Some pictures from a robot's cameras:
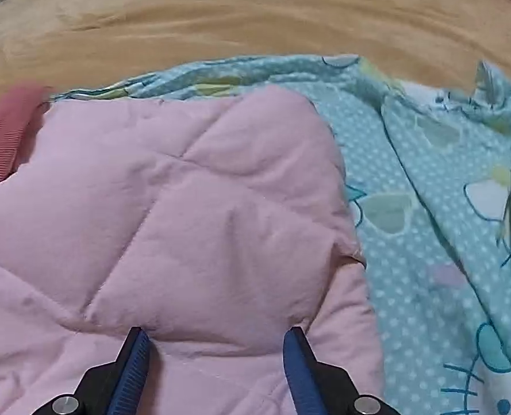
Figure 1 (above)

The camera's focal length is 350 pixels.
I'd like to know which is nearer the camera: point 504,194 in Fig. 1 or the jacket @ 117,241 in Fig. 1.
the jacket @ 117,241 in Fig. 1

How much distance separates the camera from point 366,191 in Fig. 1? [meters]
~0.178 meters

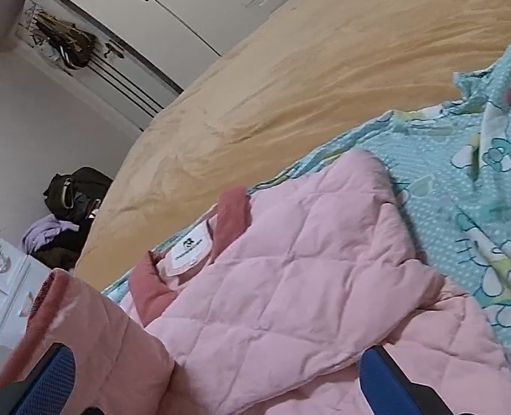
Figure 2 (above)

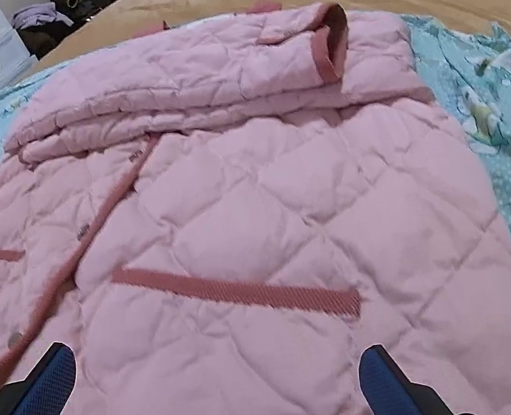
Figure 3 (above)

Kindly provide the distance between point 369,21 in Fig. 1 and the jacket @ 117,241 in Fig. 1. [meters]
~0.326 meters

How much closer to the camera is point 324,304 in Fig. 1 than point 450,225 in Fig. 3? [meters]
0.060 meters

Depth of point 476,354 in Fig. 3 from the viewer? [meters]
~0.121 meters

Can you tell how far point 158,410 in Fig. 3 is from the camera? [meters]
~0.134 meters

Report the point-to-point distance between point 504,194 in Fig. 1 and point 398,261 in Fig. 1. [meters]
~0.075 meters

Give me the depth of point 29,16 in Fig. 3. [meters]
~1.440 meters

